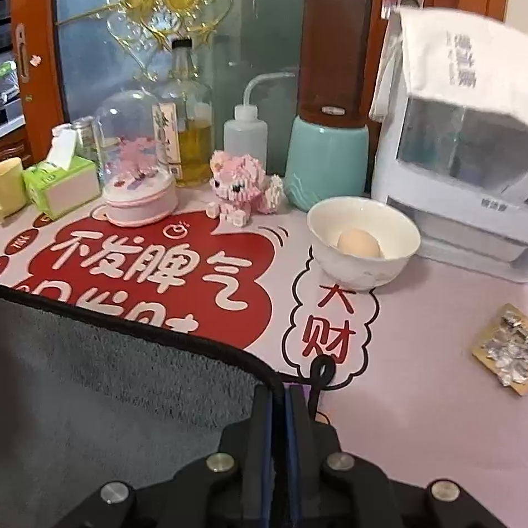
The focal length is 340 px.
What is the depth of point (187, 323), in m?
0.306
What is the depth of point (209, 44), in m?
0.423
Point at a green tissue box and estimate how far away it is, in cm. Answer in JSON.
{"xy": [57, 192], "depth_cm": 41.2}
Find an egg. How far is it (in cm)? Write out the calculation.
Location: (354, 242)
Edge pixels: (338, 238), (379, 246)
Apparent size = sqrt((379 - 338)**2 + (246 - 238)**2) = 42 px
Real size ~ 4.3 cm
Depth = focal length * real size / apparent size = 340 * 4.3 / 42 = 34.8 cm
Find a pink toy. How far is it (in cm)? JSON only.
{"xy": [240, 182], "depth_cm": 39.1}
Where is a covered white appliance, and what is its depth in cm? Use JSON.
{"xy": [497, 131], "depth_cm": 25.9}
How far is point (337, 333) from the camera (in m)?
0.305
